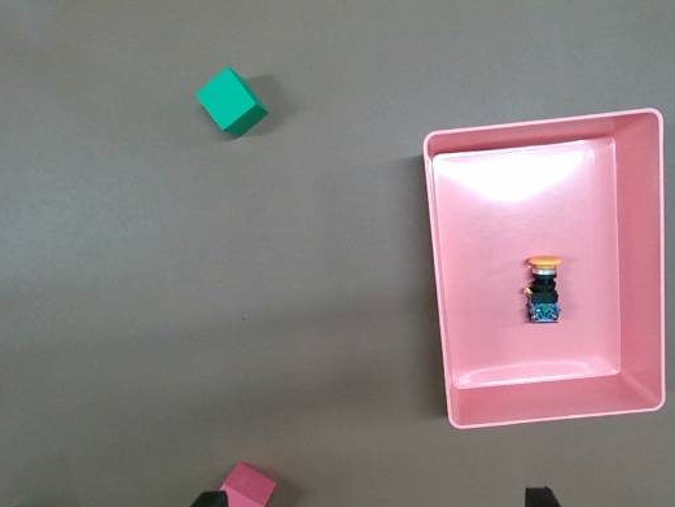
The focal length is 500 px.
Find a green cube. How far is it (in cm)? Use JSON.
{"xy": [228, 97], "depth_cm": 54.9}
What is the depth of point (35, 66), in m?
0.591
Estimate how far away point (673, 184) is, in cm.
60.3
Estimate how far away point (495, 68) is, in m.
0.582
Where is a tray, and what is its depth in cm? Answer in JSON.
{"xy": [570, 188], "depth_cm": 60.7}
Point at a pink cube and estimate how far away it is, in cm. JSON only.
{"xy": [248, 489], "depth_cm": 64.9}
